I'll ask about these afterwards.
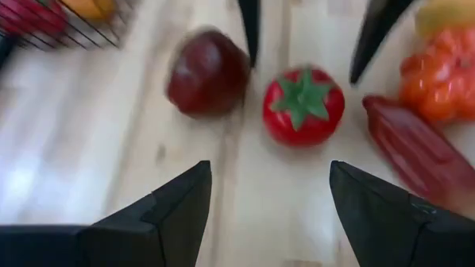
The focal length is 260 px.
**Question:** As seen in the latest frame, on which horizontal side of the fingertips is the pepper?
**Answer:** right

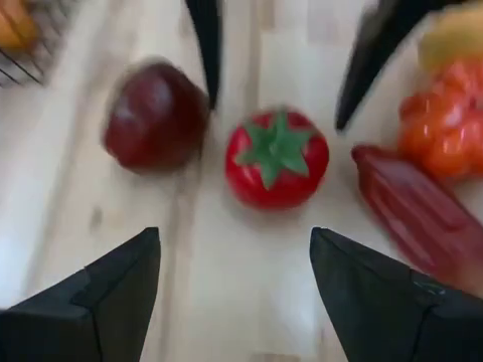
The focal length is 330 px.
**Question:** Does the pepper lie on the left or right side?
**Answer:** right

